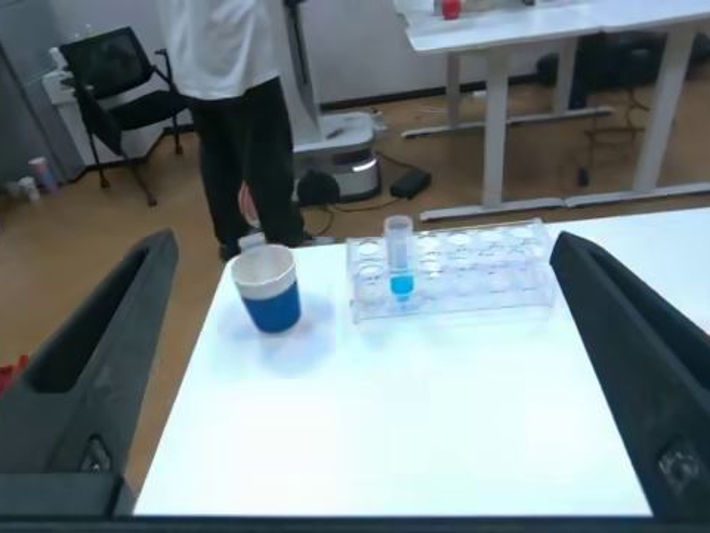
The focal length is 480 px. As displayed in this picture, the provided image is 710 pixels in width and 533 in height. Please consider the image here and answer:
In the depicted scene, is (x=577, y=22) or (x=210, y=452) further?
(x=577, y=22)

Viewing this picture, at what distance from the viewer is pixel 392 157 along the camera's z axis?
261.9 cm

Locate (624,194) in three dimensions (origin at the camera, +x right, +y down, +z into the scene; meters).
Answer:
(1.094, -0.292, 1.993)

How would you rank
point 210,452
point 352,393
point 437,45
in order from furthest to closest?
1. point 437,45
2. point 352,393
3. point 210,452

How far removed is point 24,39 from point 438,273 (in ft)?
10.300

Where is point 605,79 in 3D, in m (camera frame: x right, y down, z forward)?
(1.546, -1.158, 3.022)

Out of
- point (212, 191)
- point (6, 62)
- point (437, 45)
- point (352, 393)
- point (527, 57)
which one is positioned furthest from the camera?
point (527, 57)

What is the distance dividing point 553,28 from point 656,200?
0.857 m

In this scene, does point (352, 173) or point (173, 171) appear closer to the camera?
point (352, 173)

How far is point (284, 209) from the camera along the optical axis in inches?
67.74

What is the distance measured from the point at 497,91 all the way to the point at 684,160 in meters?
1.081

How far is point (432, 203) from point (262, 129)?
940mm

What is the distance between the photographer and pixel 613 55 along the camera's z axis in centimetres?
297.8

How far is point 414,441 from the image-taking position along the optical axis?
45.1cm

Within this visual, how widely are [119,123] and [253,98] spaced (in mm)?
1341

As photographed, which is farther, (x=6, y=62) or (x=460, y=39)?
(x=6, y=62)

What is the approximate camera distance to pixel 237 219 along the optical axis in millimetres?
1909

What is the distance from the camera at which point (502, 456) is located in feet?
1.412

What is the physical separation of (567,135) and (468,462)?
2.536 meters

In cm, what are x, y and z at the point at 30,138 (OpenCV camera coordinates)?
(-195.3, -77.0, 274.2)

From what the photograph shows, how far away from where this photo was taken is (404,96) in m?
3.421

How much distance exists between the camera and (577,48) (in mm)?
2845

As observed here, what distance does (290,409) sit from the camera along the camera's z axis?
49.5 cm
